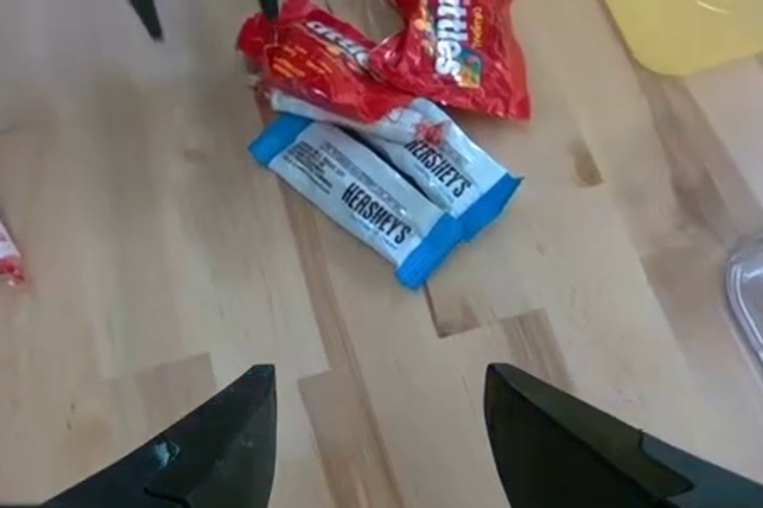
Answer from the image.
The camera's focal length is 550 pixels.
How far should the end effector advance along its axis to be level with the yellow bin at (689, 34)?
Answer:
6.9 in.
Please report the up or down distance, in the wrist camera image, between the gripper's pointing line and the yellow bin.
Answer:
3.2 in up.
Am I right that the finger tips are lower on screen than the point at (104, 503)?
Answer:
No.
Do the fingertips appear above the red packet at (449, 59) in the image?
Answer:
No.
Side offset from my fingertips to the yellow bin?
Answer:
5.7 in to the right.
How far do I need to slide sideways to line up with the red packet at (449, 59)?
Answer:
1.3 in to the right.
